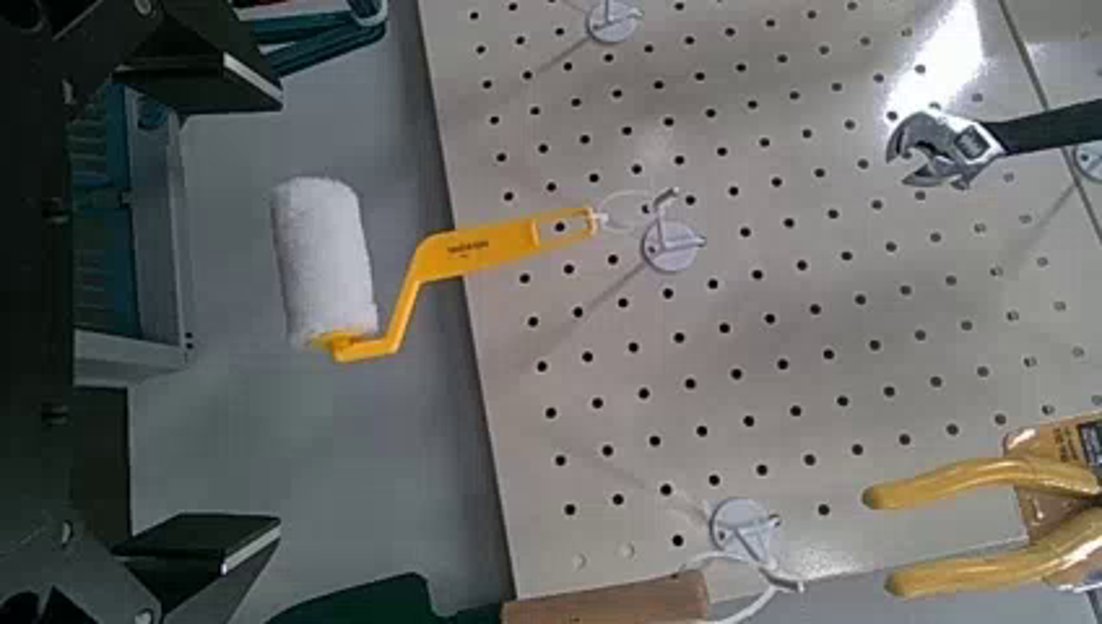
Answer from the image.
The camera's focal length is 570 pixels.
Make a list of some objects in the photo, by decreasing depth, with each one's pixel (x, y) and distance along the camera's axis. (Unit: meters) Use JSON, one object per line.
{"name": "white round hook", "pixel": [666, 245], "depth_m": 0.359}
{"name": "white pegboard", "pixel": [838, 328], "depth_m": 0.347}
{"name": "white round hook", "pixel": [744, 529], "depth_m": 0.324}
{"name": "yellow paint roller", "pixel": [320, 250], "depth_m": 0.264}
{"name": "yellow handled pliers", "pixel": [1059, 547], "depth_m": 0.242}

